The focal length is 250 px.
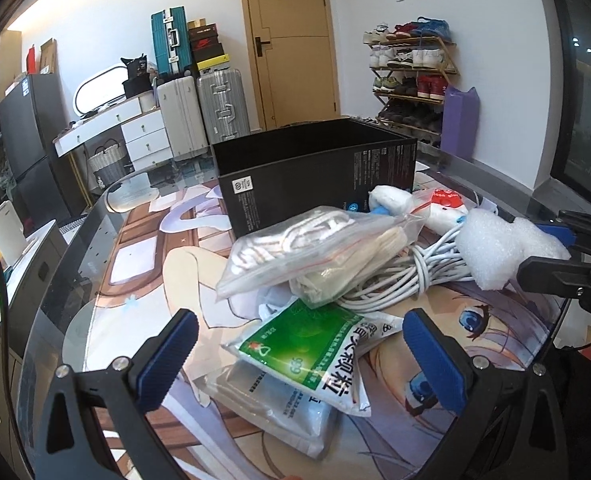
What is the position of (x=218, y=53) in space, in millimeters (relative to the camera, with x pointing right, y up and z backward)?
(-612, 1461, -1440)

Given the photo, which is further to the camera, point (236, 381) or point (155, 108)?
point (155, 108)

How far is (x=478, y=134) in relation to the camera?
1147mm

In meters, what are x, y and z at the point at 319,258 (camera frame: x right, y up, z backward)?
(0.011, -0.008, -0.112)

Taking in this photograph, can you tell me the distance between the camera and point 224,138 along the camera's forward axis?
1741 mm

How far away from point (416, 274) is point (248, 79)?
8.003 ft

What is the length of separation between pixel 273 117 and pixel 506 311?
8.361 ft

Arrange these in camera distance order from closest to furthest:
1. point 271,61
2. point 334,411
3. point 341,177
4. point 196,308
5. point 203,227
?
point 334,411
point 196,308
point 341,177
point 203,227
point 271,61

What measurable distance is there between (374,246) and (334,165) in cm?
8.2

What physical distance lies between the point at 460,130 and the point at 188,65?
1909 millimetres

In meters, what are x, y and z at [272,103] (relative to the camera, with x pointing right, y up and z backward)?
(-0.240, 1.372, -2.188)

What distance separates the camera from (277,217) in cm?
18.3

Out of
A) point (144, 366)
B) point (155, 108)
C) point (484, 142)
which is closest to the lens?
point (144, 366)

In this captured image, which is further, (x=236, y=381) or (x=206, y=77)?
(x=206, y=77)

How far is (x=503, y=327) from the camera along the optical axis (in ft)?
0.362

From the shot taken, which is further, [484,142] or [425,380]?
[484,142]

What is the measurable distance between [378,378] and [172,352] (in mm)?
100

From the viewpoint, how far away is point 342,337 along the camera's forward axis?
0.349 ft

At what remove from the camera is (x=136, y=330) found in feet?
0.475

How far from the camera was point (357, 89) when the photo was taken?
2.084 metres

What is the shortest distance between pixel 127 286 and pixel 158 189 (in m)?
0.251

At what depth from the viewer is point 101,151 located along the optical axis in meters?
1.488

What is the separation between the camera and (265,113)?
221.7 centimetres
